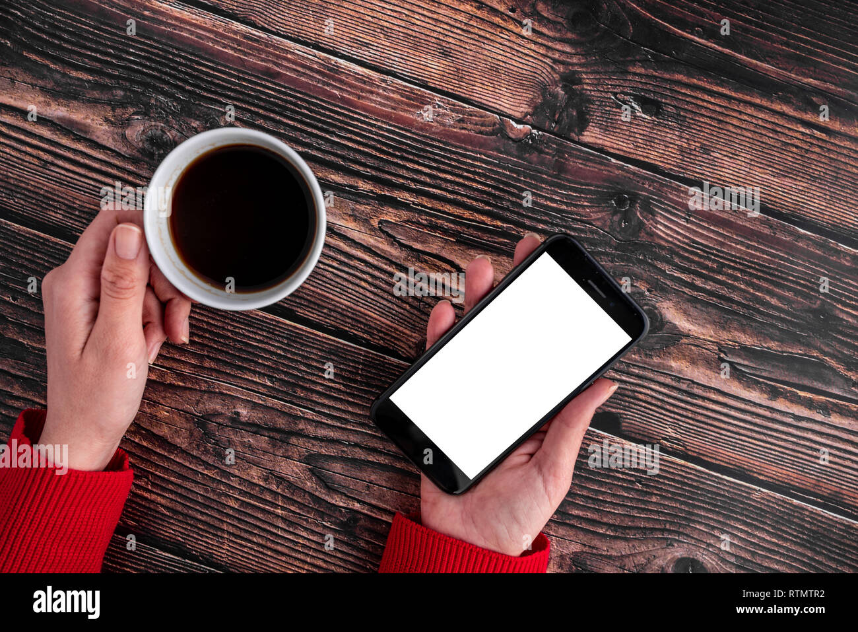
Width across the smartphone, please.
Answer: about 0.072 meters
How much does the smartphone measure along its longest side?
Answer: about 0.149 meters
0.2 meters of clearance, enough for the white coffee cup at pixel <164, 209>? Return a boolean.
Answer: true
